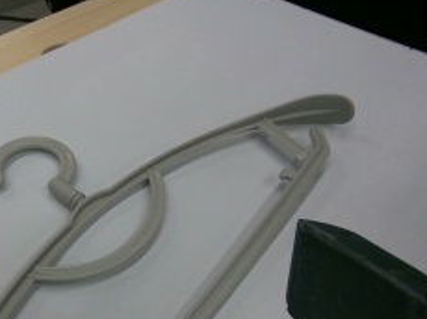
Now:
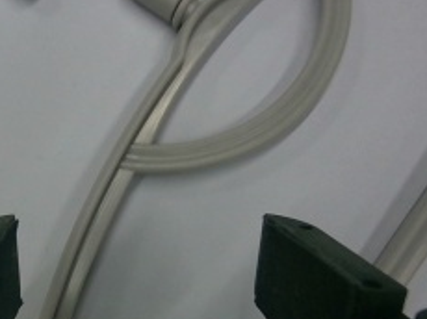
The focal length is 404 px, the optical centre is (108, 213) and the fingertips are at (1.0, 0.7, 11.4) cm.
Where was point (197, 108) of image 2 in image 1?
[79, 250]
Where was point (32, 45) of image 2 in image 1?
out of view
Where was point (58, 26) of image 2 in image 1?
[11, 205]
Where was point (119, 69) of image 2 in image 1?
[38, 227]
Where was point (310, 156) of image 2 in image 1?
[140, 280]
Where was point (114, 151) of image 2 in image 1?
[25, 266]
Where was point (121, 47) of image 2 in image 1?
[41, 217]
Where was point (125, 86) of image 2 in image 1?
[40, 236]
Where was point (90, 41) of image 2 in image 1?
[25, 213]
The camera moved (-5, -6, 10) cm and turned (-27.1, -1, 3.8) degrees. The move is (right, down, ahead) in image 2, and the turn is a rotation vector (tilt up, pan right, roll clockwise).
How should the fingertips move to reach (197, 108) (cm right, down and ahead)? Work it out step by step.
Same point in image 1: (79, 250)
Lens distortion: small
Without the rotation = (79, 250) rotated by (27.1, 1, -3.8) degrees = (80, 53)
Parallax in x = 80 - 197 = -117 px
Pixels from centre = 80 - 108 = -28 px
Depth = (focal length · move right - pixels from centre · move ahead) / parallax = (404 · (-5) - (-28) · 10) / (-117) = (-2020 - (-280)) / (-117) = -1740 / (-117) = 14.9 cm
Right of the camera = (x - centre x) · depth / focal length = (197 - 108) · 14.9 / 404 = 3.3 cm
Down from the camera = (y - centre y) · depth / focal length = (108 - 213) · 14.9 / 404 = -3.9 cm
Offset = (right, down, depth) - fingertips = (3.3, -3.9, 14.9) - (1.0, 0.7, 11.4) = (2.3, -4.6, 3.5) cm
Would the fingertips close on that exact spot? no
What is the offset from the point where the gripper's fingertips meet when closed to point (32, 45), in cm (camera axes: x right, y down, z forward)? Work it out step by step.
Same point in image 1: out of view, so can't triangulate
Depth ≈ 15.5 cm
Right of the camera = (x - centre x) · depth / focal length = (32 - 108) · 15.5 / 404 = -2.9 cm
Down from the camera = (y - centre y) · depth / focal length = (45 - 213) · 15.5 / 404 = -6.4 cm
Offset = (right, down, depth) - fingertips = (-2.9, -6.4, 15.5) - (1.0, 0.7, 11.4) = (-3.9, -7.1, 4.1) cm
Would the fingertips close on that exact spot? no
